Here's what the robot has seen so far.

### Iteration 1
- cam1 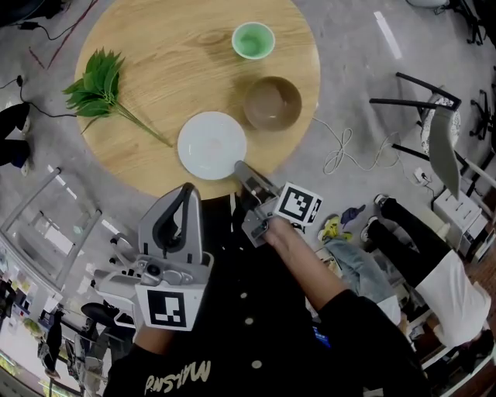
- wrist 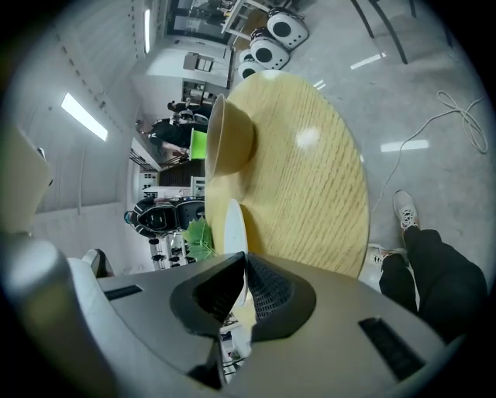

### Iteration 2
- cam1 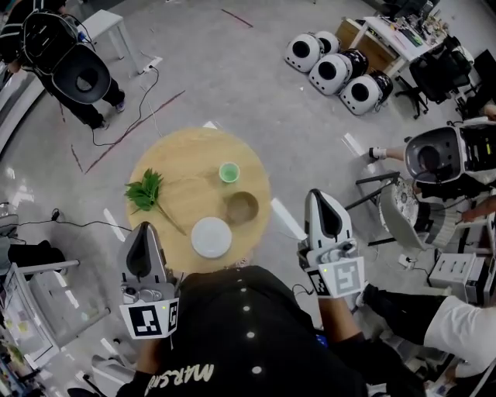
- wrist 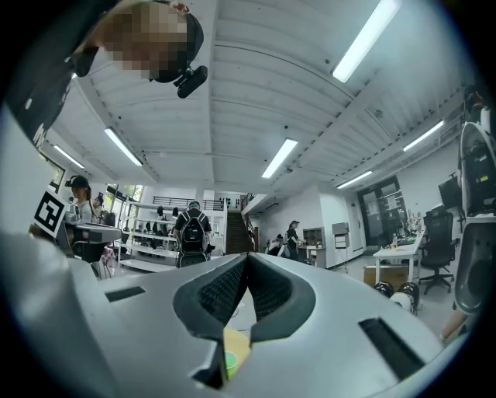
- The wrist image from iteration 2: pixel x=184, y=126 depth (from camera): 169.4 centimeters
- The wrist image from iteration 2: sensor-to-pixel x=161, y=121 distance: 152.0 centimeters
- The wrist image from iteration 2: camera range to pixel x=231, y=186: 385.9 centimeters
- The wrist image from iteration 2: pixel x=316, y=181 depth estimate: 356.0 centimeters
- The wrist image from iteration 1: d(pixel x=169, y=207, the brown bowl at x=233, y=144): 132.0 centimeters
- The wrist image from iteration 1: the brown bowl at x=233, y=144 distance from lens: 11.2 centimeters
